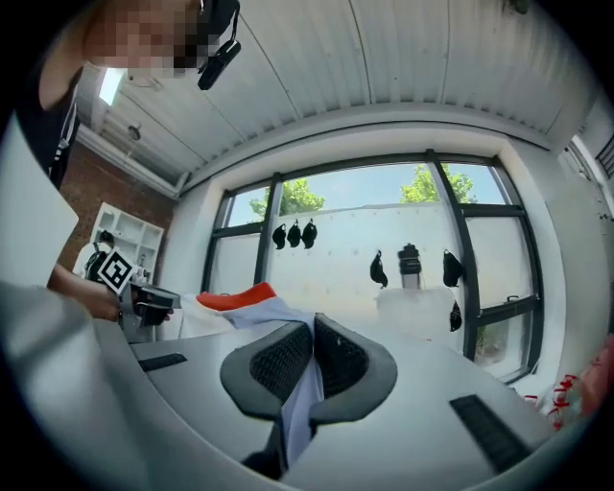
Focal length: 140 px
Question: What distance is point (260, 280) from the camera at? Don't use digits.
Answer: One hundred twenty-three centimetres

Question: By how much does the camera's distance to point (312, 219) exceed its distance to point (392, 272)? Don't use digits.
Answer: Thirty-seven centimetres

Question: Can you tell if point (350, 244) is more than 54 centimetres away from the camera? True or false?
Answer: True

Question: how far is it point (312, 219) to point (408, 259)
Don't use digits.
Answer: Ninety-nine centimetres

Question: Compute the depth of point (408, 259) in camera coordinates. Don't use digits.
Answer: Forty-eight centimetres

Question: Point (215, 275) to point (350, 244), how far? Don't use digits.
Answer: One hundred sixty centimetres

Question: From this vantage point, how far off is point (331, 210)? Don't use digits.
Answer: One hundred thirty-one centimetres

